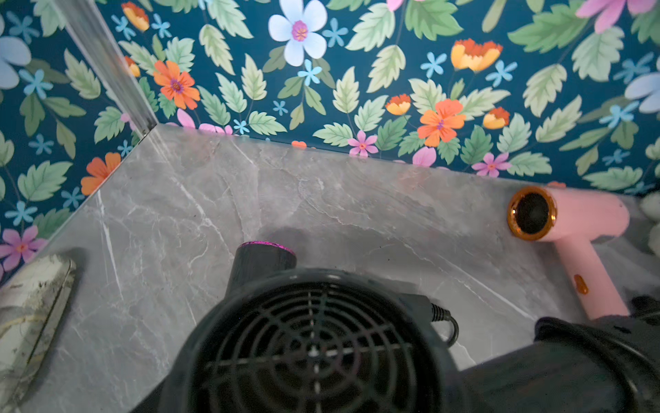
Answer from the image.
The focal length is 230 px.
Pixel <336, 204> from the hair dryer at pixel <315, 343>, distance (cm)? The distance is about 31.4 cm.
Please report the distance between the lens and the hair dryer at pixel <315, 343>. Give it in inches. Around 2.9 in.
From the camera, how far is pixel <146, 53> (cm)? I'd say 40.6 cm.
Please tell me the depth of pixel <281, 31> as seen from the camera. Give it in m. The depth is 0.342 m.
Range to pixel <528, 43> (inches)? About 11.8 in.
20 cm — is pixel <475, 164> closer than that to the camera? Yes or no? No
